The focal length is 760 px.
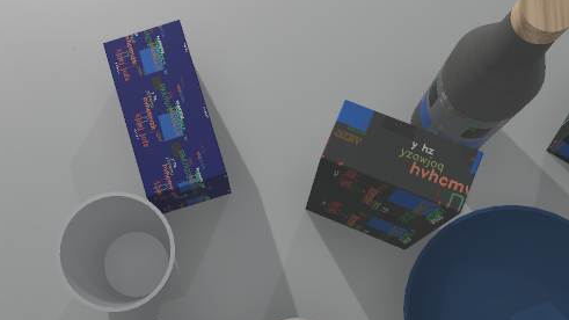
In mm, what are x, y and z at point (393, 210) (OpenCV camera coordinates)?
(71, 33, 509)

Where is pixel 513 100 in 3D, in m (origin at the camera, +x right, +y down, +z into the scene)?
(0.142, -0.037, 0.498)

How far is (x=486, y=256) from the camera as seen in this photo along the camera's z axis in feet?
2.026

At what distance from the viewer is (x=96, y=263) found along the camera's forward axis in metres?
0.593

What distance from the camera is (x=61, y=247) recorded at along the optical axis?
525 millimetres

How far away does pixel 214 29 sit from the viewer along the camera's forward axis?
0.664m

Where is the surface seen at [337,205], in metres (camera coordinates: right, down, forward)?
(0.039, 0.034, 0.565)

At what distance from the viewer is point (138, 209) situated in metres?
0.555

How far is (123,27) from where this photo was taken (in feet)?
2.176

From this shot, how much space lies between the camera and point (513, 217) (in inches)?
23.66

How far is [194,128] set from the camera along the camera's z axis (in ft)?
1.852

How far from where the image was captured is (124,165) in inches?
24.97
